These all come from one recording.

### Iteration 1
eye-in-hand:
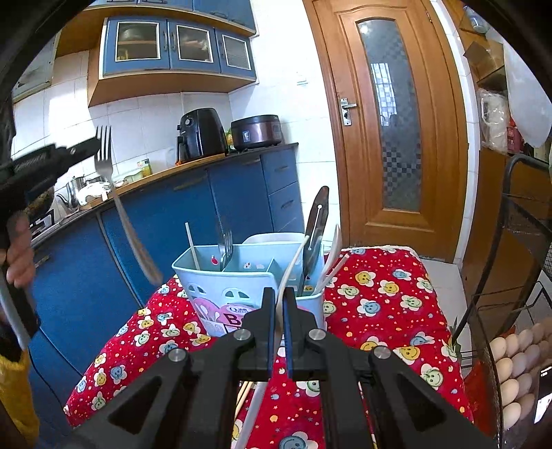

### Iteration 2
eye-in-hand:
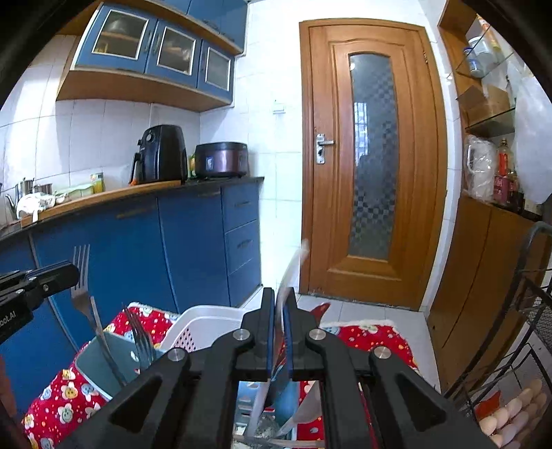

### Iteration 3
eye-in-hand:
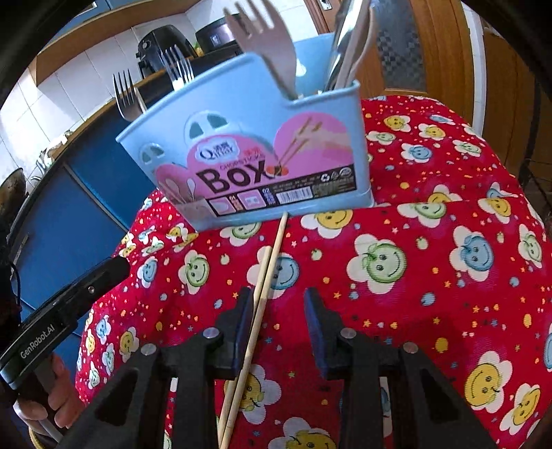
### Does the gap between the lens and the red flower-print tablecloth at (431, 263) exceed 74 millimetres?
Yes.

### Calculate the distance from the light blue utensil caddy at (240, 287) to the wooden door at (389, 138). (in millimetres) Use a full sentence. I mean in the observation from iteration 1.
The actual distance between the light blue utensil caddy at (240, 287) and the wooden door at (389, 138) is close to 1255 millimetres.

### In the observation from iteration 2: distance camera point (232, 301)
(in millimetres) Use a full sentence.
The camera sees point (232, 301) at a depth of 1214 millimetres.

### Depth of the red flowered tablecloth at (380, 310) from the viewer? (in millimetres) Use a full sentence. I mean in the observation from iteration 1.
In camera coordinates, the red flowered tablecloth at (380, 310) has a depth of 298 millimetres.

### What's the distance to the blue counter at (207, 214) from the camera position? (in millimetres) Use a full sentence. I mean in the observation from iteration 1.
Relative to the camera, the blue counter at (207, 214) sits at a depth of 844 millimetres.

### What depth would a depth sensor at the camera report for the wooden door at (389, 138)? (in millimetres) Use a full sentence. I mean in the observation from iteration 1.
The wooden door at (389, 138) lies at roughly 1026 millimetres from the camera.

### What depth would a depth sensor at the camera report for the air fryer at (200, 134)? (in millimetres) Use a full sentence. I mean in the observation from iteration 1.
In camera coordinates, the air fryer at (200, 134) has a depth of 915 millimetres.

